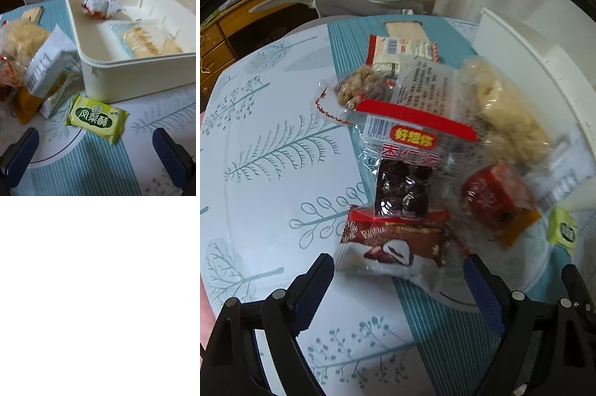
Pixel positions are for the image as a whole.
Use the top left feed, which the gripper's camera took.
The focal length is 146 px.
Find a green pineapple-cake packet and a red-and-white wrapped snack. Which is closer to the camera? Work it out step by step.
Green pineapple-cake packet: at (97, 117), depth ≈ 16.6 cm
Red-and-white wrapped snack: at (101, 5), depth ≈ 28.9 cm
Compare the depths: 16.6 < 28.9
Closer: green pineapple-cake packet
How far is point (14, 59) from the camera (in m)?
0.18
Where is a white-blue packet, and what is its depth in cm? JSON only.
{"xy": [50, 64], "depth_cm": 15.1}
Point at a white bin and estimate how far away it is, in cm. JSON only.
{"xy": [142, 71], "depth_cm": 13.7}
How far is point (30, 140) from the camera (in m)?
0.09
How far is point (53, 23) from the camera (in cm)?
31.7
